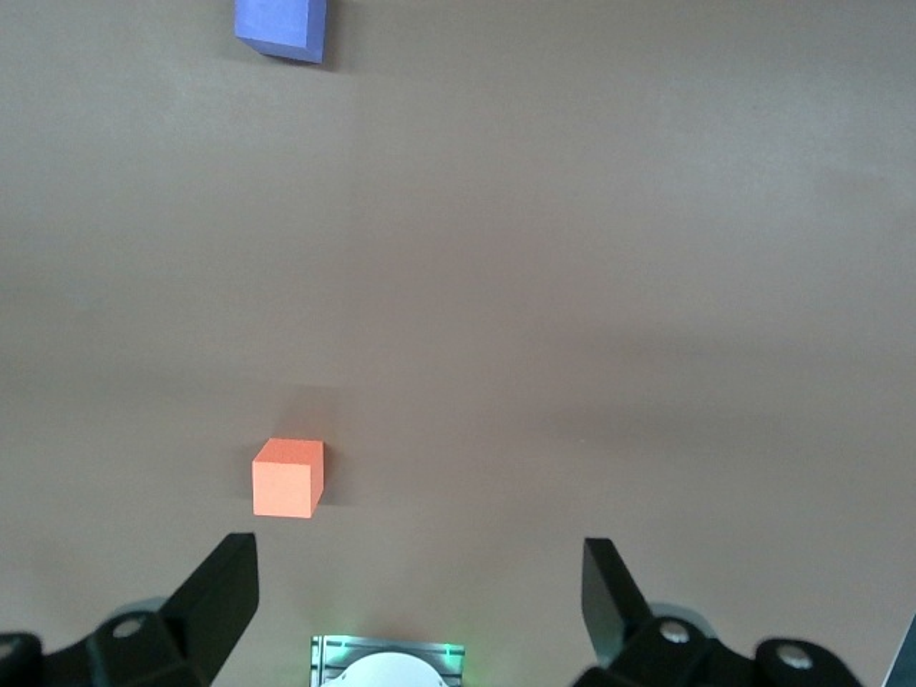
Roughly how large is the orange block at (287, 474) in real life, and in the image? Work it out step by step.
Physical size ≈ 8.1 cm
Opposite edges: (287, 440), (287, 515)
Size in pixels = 515 - 440 = 75 px
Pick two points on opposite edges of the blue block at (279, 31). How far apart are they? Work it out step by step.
Physical size ≈ 7.7 cm
Opposite edges: (235, 31), (324, 31)
Size in pixels = 324 - 235 = 89 px
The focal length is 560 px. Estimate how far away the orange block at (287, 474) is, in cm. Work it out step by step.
Depth = focal length × physical size / size in pixels = 560 × 8.1 / 75 = 60.5 cm
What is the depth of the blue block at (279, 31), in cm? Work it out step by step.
Depth = focal length × physical size / size in pixels = 560 × 7.7 / 89 = 48.4 cm
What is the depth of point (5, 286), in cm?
56.8
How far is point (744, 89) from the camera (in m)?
0.53
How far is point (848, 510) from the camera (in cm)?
66.4
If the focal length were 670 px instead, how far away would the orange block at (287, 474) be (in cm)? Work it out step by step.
Depth = focal length × physical size / size in pixels = 670 × 8.1 / 75 = 72.4 cm
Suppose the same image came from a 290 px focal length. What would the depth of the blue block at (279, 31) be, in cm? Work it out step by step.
Depth = focal length × physical size / size in pixels = 290 × 7.7 / 89 = 25.1 cm
